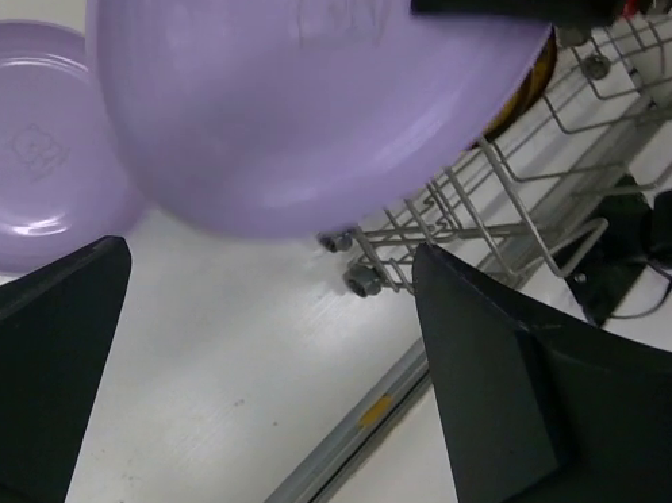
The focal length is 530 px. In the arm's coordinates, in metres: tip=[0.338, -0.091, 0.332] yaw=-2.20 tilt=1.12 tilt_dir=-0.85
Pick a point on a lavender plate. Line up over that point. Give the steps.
Lavender plate: at (283, 100)
Where the gripper would land: (120, 278)
Offset right in the image ≈ 0.025 m
Offset up in the image ≈ 0.064 m
Image right, in the arm's axes = (cos(yaw), sin(yaw)) = (cos(-2.20), sin(-2.20)) = (-0.589, -0.808)
Image up, in the arm's axes = (-sin(yaw), cos(yaw)) = (0.808, -0.589)
Move = offset right × image right + offset up × image up = 0.025 × (-0.589, -0.808) + 0.064 × (0.808, -0.589) = (0.037, -0.058) m
Goal = tip + move = (0.338, -0.091) + (0.037, -0.058) = (0.375, -0.149) m
Length of the move = √(0.037² + (-0.058)²) = 0.069 m
Lined up before moving (within 0.02 m)? 0.069 ≥ 0.02, so no
